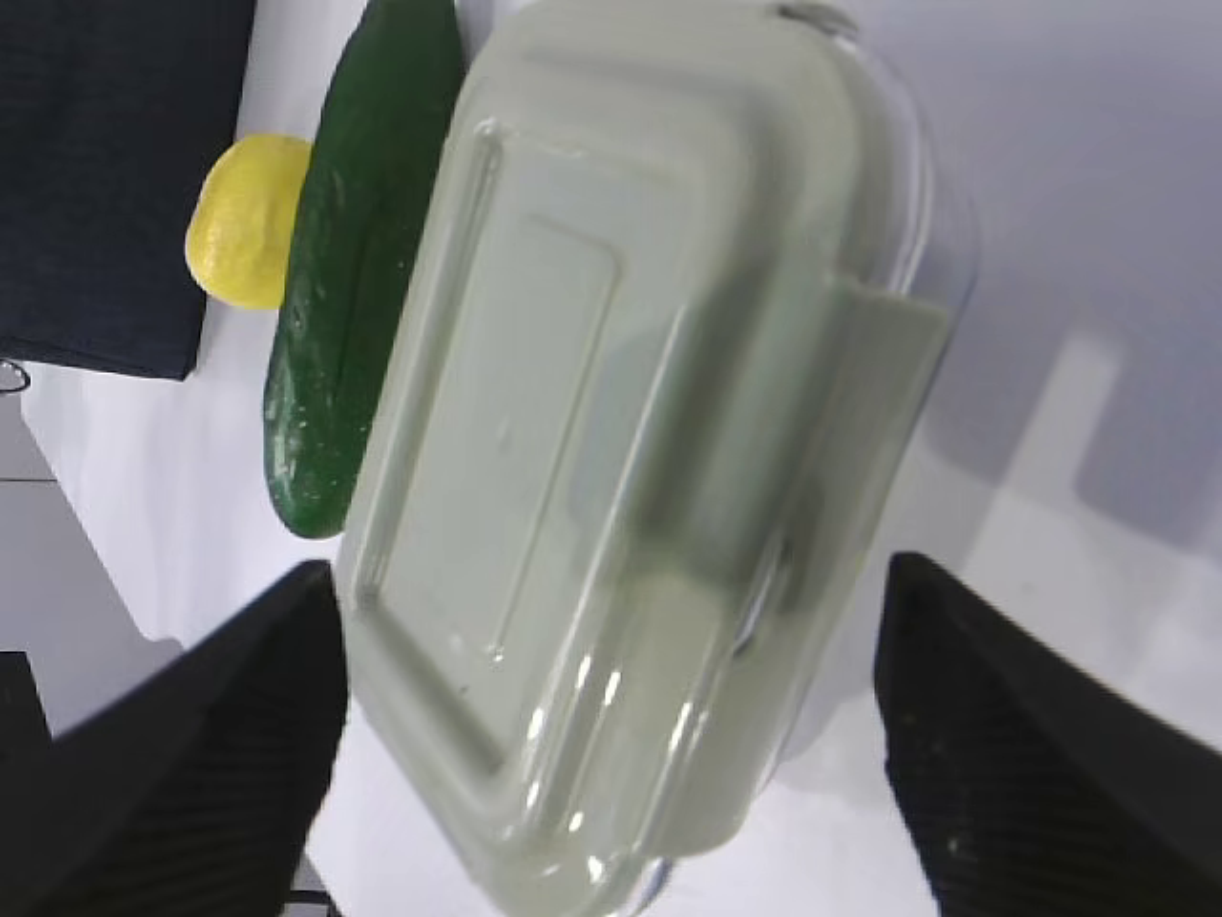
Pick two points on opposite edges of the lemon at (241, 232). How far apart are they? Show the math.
Real span: about 6.1 cm
Edge pixels: (228, 303), (260, 134)
Span in the image = sqrt((260 - 228)^2 + (303 - 134)^2) = 172 px
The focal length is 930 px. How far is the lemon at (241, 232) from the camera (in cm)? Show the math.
Distance from the camera = focal length * real span / span in the image = 930 * 6.1 / 172 = 33.0 cm
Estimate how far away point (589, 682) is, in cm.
13.0
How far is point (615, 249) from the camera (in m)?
0.133
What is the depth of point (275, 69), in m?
0.393
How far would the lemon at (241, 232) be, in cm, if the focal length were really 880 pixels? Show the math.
Distance from the camera = focal length * real span / span in the image = 880 * 6.1 / 172 = 31.2 cm
